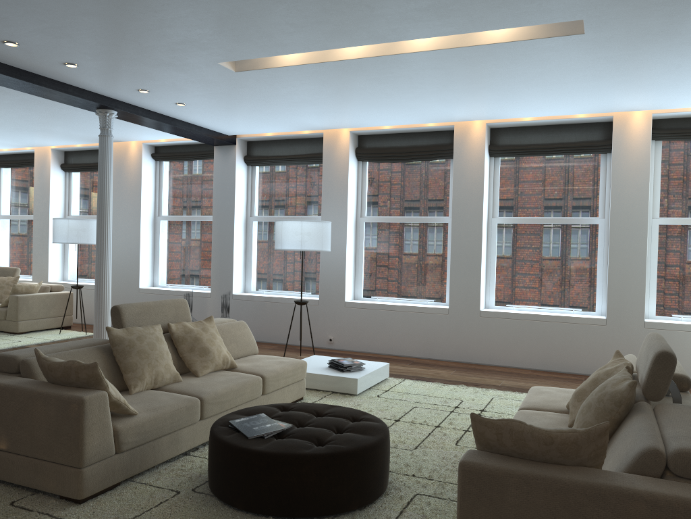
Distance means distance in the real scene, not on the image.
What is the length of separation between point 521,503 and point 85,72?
5374mm

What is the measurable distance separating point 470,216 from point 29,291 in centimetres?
655

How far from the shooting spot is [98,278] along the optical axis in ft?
22.3

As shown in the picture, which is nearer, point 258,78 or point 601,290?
point 258,78

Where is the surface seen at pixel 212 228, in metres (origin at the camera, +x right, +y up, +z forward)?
(-2.01, 0.48, 9.07)

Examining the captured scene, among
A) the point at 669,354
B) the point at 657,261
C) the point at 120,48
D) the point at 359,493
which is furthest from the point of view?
the point at 657,261

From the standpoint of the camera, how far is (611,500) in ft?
6.88

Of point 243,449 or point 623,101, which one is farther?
point 623,101

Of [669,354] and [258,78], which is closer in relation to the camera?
[669,354]

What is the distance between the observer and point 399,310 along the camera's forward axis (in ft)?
25.9

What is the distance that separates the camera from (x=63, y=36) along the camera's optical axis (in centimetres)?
470

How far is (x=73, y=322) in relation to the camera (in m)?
10.2

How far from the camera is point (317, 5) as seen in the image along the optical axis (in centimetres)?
395

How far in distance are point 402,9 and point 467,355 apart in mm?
4711

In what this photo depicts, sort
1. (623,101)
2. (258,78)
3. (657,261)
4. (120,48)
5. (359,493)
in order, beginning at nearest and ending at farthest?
(359,493), (120,48), (258,78), (623,101), (657,261)

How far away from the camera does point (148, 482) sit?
3.45 metres

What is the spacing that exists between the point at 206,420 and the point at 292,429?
92 cm

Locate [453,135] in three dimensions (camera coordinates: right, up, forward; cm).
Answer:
(142, 163, 789)

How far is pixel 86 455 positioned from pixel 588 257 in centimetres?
607

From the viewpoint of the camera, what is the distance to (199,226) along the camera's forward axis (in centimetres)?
958

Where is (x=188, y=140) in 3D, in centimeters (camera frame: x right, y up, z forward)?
(-243, 183, 926)

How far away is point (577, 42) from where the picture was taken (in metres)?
4.51

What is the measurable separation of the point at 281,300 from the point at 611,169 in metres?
4.65
